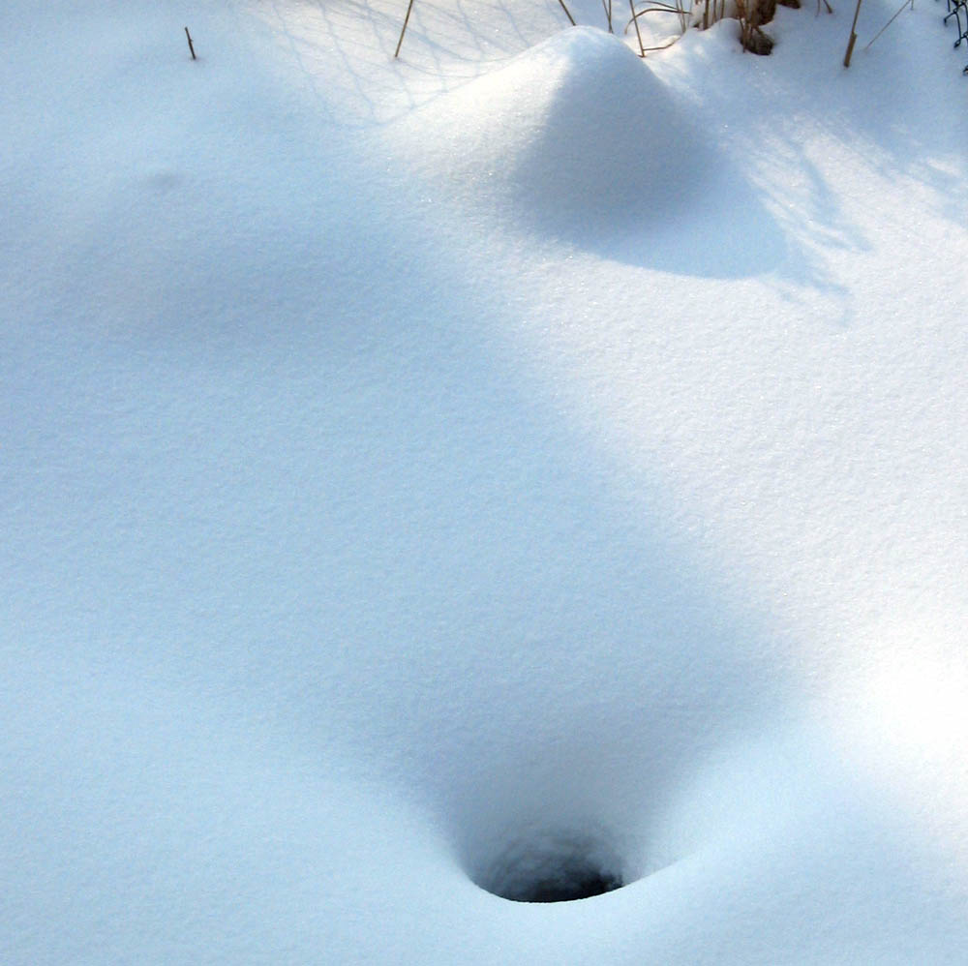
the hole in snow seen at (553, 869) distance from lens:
1.72m.
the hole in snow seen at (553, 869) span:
0.15m.
